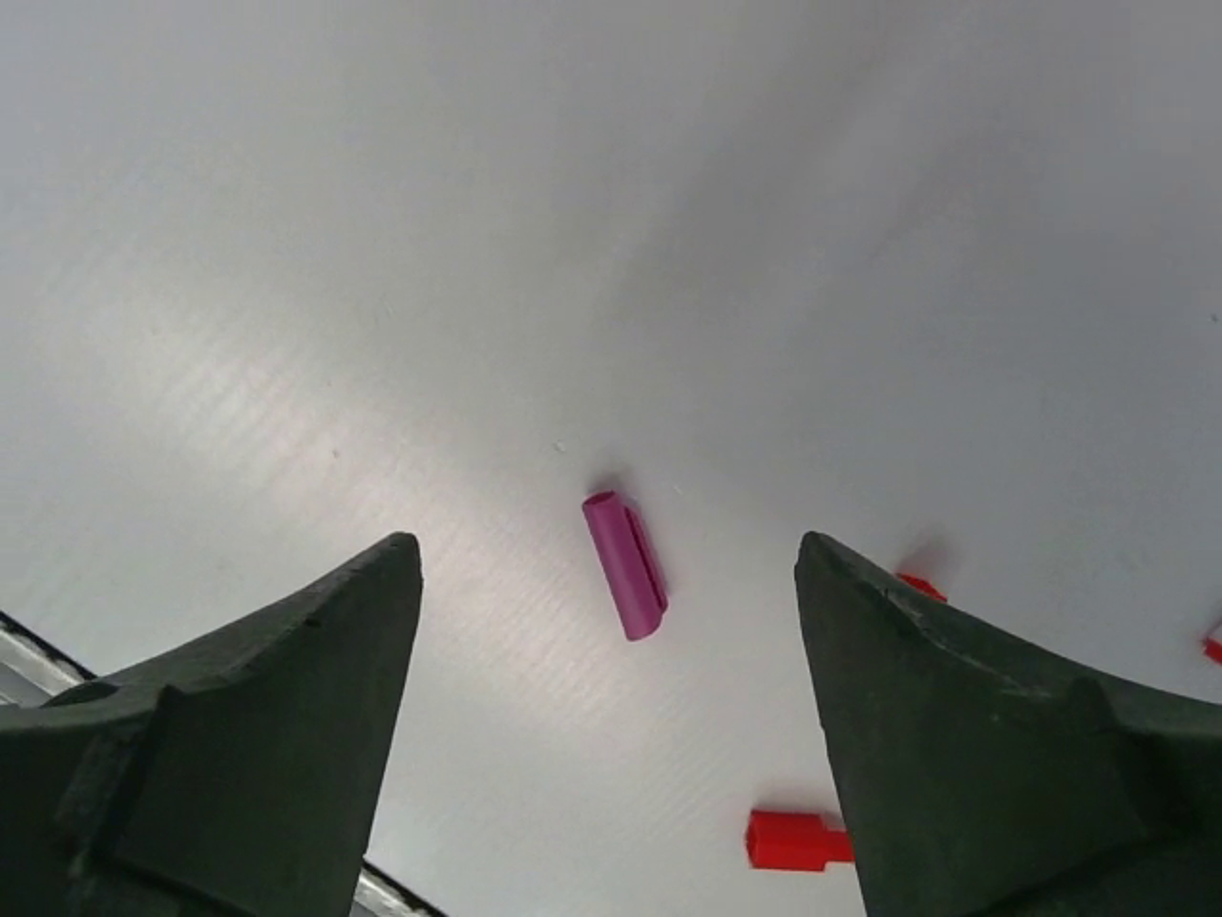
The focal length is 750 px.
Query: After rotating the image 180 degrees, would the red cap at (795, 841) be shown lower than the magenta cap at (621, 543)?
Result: no
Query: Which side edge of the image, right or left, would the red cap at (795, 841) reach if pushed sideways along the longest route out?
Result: left
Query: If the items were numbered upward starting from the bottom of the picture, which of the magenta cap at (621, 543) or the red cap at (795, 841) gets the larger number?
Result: the magenta cap
